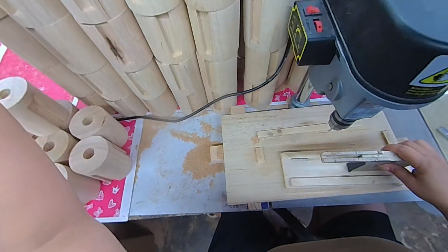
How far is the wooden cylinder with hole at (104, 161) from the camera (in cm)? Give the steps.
Endpoints: (68, 158), (131, 158)
Real size ≈ 14.1 cm
Size in pixels = 131 - 68 = 63 px
Focal length ≈ 200 px
Distance from the camera = focal length × real size / size in pixels = 200 × 14.1 / 63 = 44.8 cm
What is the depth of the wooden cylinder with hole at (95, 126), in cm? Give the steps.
Endpoints: (69, 124), (128, 136)
Real size ≈ 14.5 cm
Size in pixels = √((128 - 69)² + (136 - 124)²) = 60 px
Distance from the camera = focal length × real size / size in pixels = 200 × 14.5 / 60 = 48.3 cm
